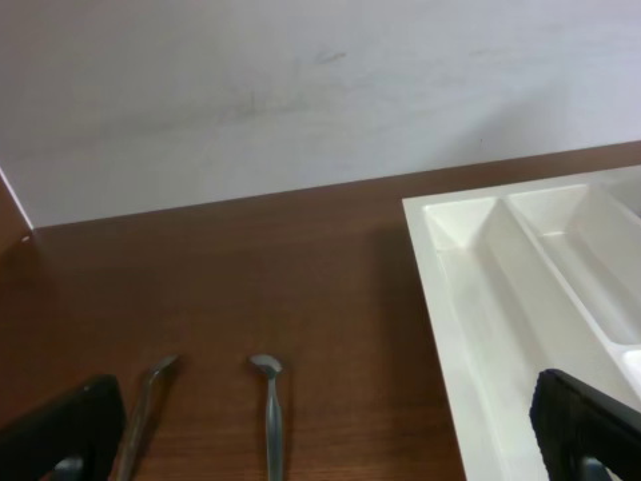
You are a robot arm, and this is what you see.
### What's the distance from my viewpoint to point (456, 254) in cm? Digits only.
41.3

### the depth at point (31, 421) in cm? Digits only.
7.1

### Measure how far point (593, 198) and point (31, 421) are from each other. I need it in cm. Digits only.
43.2

### distance camera point (299, 231)
I need it in cm. Digits only.
51.3

### Tell me the distance from the camera to point (610, 286). I need it in cm. Digits only.
33.6

### how far away is point (532, 150) from point (456, 254)
I need it in cm. Digits only.
26.0

### Could you tell me how far apart point (299, 231) and point (415, 322) really are in cm? Digits only.
21.0

